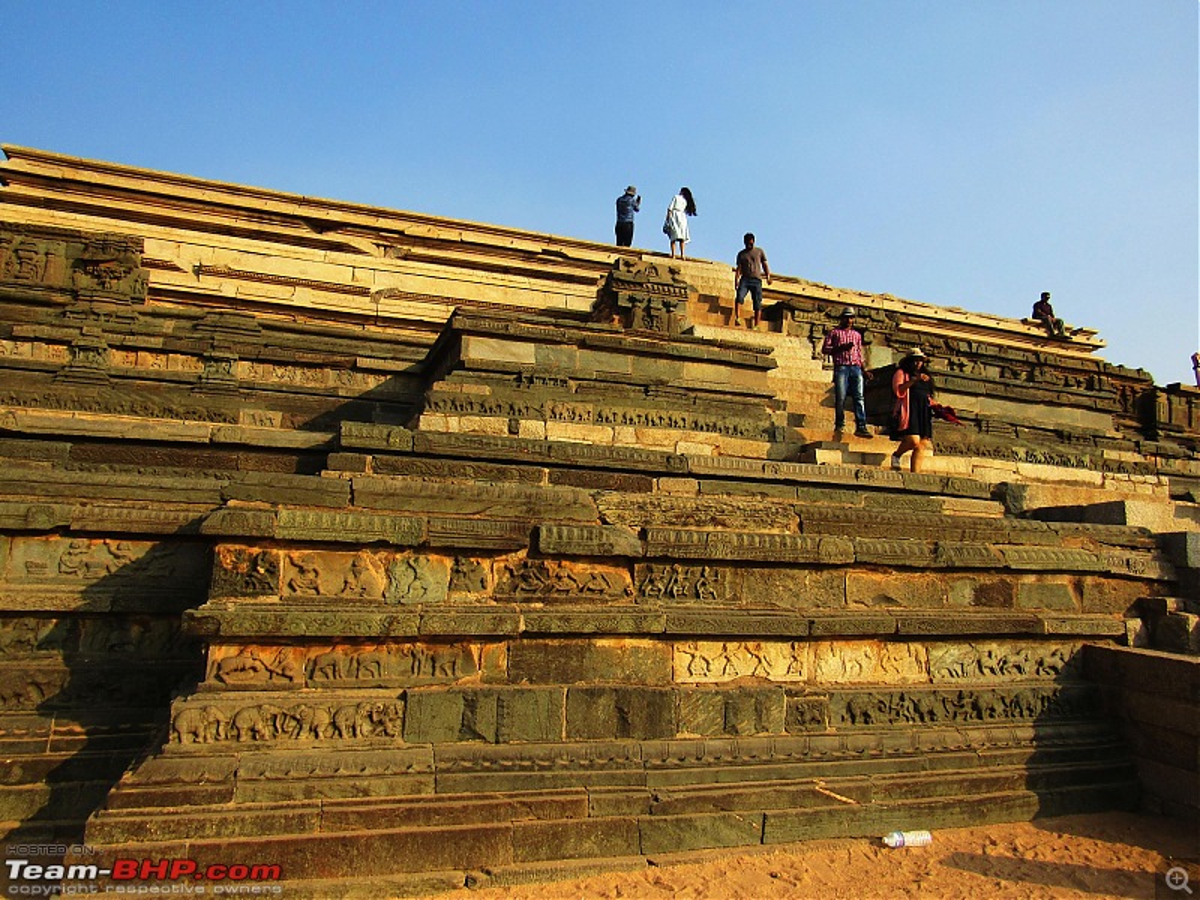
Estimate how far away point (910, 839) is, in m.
5.07
